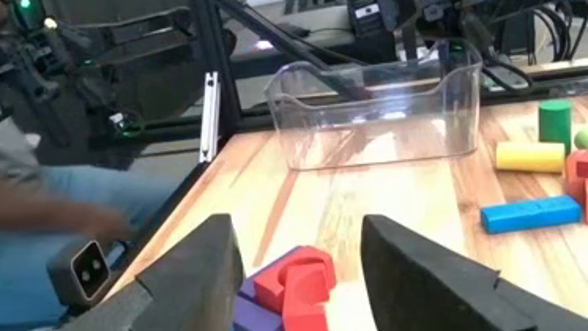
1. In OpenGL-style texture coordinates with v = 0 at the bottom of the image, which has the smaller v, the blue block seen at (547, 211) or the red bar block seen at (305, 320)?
The red bar block.
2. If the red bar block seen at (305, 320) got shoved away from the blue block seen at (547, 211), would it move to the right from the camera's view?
No.
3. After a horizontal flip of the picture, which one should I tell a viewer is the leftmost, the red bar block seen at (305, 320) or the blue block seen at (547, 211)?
The blue block.
